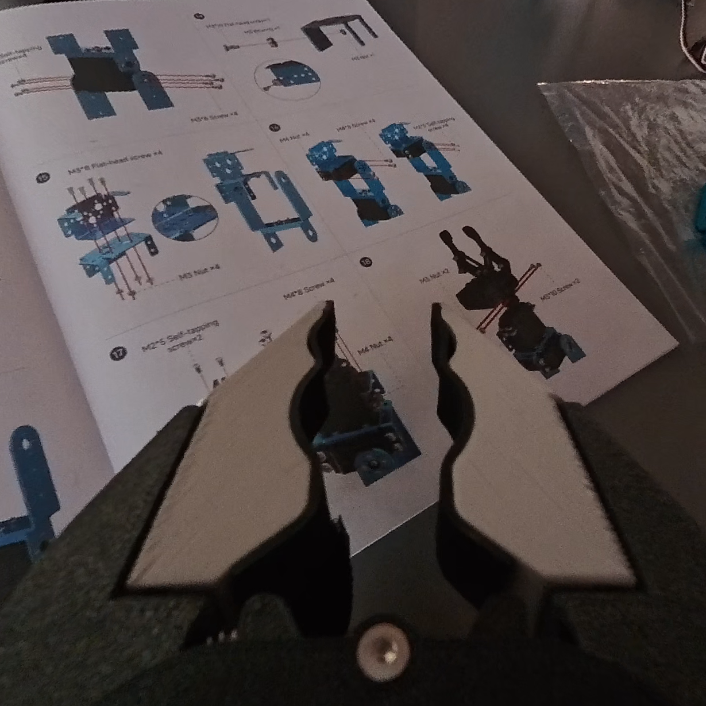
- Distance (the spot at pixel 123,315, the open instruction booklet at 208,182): 6.9 cm
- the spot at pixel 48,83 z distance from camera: 21.2 cm
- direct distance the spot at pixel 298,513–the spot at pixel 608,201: 22.6 cm
